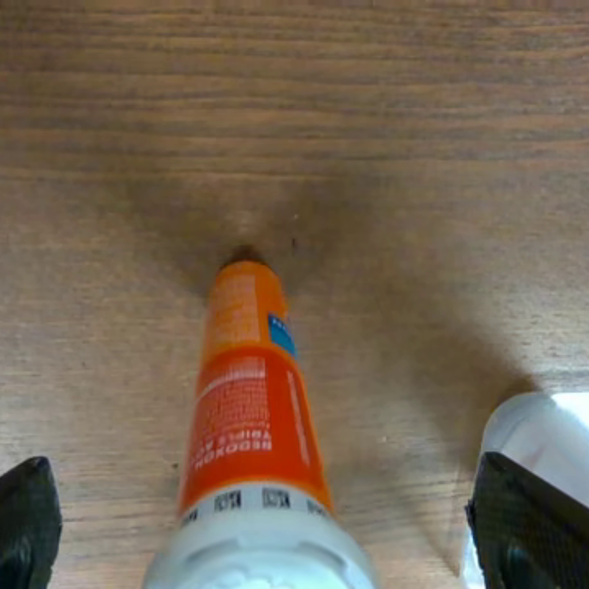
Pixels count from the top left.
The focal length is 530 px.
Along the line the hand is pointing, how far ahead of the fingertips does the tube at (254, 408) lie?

Approx. 1.0 cm.

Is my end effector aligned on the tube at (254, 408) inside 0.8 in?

Yes.

